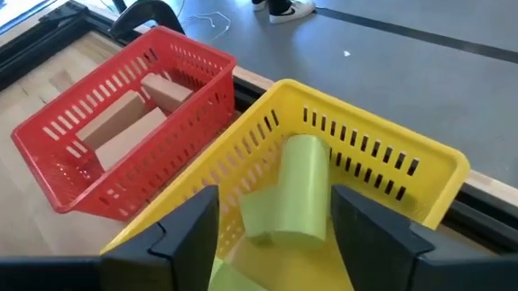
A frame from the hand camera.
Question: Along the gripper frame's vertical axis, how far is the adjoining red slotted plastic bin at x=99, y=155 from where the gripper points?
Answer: 2.9cm down

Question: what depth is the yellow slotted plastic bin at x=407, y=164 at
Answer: 15.5cm

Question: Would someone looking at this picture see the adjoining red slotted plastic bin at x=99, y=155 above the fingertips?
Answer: yes

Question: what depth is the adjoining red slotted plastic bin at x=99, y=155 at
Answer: 22.4cm

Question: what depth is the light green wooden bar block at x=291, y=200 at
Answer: 16.9cm

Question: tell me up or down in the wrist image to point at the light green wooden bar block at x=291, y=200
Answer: down

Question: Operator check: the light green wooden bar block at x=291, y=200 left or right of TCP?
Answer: right

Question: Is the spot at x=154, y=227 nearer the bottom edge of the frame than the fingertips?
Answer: yes

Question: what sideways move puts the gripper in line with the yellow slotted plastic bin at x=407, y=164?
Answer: 7.4cm to the right

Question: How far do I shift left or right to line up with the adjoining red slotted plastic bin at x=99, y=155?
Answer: 12.6cm to the left

